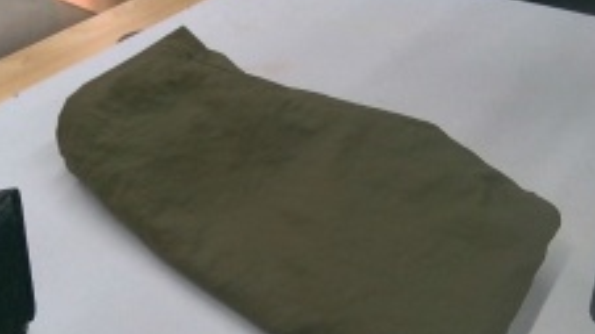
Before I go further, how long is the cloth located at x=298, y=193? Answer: 26.9 centimetres
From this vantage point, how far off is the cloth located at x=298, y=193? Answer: 31.3 centimetres
